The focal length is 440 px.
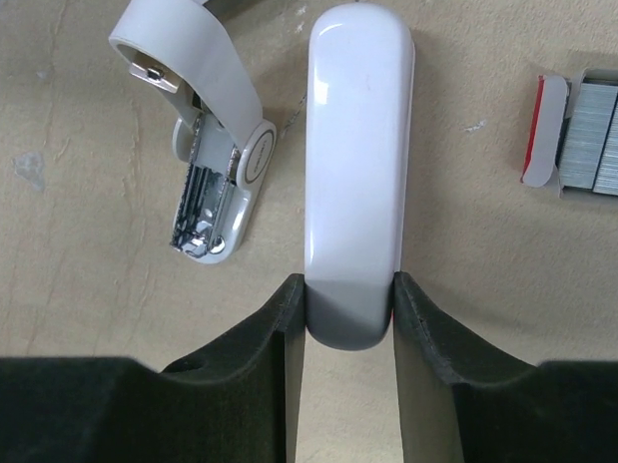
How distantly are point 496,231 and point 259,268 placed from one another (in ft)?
0.318

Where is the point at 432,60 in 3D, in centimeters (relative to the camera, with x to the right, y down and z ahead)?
(4.2, -5.8, 14.4)

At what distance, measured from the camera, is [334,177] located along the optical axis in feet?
0.403

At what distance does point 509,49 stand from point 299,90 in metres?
0.074

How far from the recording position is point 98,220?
0.658 feet

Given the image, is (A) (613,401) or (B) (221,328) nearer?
(A) (613,401)

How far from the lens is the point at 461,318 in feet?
0.552

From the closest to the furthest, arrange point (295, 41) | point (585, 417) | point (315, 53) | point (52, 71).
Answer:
point (585, 417) < point (315, 53) < point (295, 41) < point (52, 71)

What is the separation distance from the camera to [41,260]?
216 millimetres

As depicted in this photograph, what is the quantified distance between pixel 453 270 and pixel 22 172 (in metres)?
0.191

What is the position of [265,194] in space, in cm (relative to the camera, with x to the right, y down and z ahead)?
(-1.7, -1.5, 17.5)

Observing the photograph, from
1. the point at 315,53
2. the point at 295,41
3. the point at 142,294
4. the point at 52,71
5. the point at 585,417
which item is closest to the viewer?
the point at 585,417

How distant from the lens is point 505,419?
3.9 centimetres

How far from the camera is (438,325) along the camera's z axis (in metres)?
0.093

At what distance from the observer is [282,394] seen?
78 mm

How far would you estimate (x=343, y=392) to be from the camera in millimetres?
194

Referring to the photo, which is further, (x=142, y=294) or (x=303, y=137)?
(x=142, y=294)

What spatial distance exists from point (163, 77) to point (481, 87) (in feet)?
0.330

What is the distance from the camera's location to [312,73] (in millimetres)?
119

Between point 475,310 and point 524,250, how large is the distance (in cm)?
3.0

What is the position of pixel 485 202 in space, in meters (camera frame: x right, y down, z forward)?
(0.065, -0.011, 0.153)

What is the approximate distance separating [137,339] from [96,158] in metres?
0.086

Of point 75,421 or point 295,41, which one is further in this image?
point 295,41
